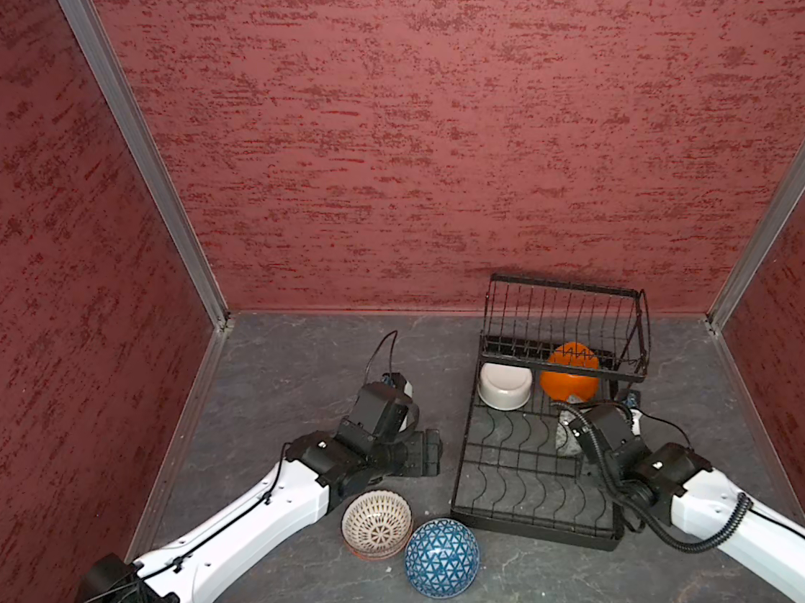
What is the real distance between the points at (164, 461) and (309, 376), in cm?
32.5
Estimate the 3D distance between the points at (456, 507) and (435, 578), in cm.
12.9
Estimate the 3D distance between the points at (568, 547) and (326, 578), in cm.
40.6
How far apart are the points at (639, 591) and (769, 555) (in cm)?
41.7
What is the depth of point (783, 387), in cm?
104.8
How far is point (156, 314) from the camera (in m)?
1.013
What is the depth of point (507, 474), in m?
0.969
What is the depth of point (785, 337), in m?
1.040
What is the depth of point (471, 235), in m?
1.099
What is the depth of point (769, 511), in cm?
51.1
